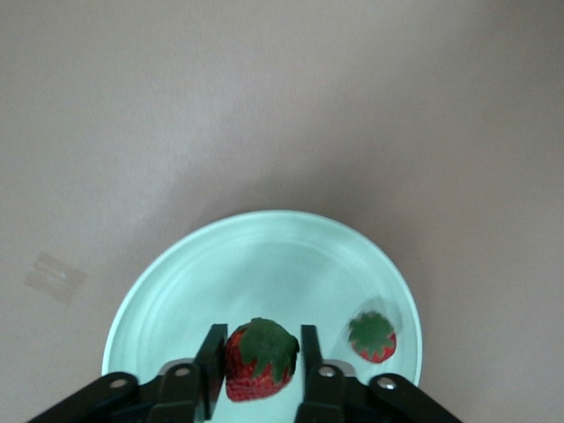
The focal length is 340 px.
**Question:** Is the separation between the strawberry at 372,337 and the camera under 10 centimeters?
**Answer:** No

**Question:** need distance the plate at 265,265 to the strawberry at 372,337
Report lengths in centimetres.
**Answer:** Around 8.3 centimeters

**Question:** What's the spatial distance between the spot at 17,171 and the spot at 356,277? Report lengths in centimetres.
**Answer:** Around 22.0 centimeters

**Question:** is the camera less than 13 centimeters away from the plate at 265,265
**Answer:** No

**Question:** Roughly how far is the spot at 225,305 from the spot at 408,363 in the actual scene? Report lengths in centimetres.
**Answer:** Around 13.0 centimeters

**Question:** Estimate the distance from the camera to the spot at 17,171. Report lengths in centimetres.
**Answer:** Around 20.1 centimeters

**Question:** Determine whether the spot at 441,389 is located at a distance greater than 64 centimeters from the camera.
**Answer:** No

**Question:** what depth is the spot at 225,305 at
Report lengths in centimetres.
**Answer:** Around 22.2 centimeters

